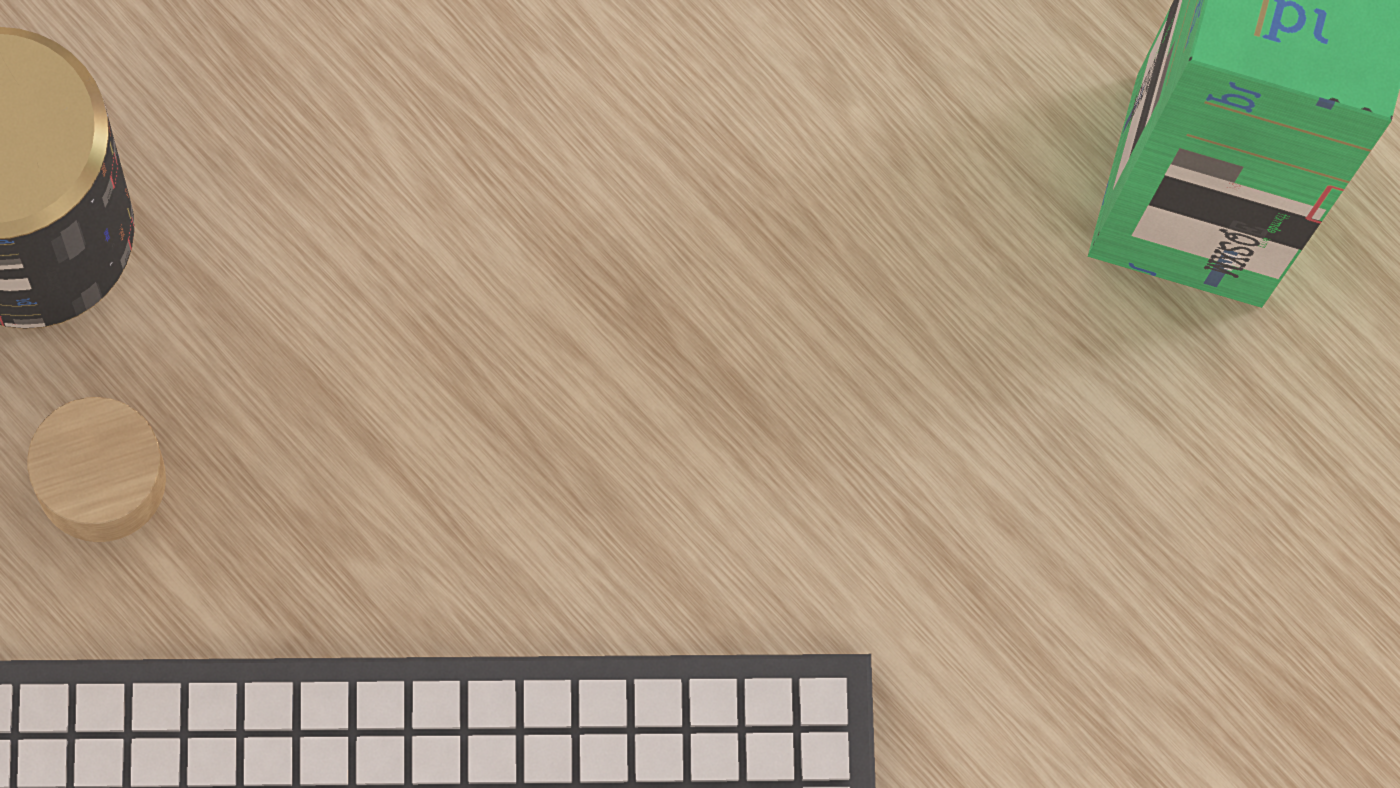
<question>How far apart are the box at (1246, 137) and the point at (869, 50) in real space, point to point?</question>
<answer>0.7 feet.</answer>
<question>Depth of the cylinder at (97, 469) from the viewer?</question>
<answer>4.2 feet.</answer>
<question>So how far away from us is the box at (1246, 137) in this picture?</question>
<answer>4.0 feet.</answer>
<question>Find the depth of the point at (721, 95).</question>
<answer>4.5 feet.</answer>
<question>how far between the cylinder at (97, 469) and the point at (721, 95)</question>
<answer>0.9 feet.</answer>
<question>6.5 feet: is the point at (712, 685) farther than that from the camera?</question>
<answer>No.</answer>
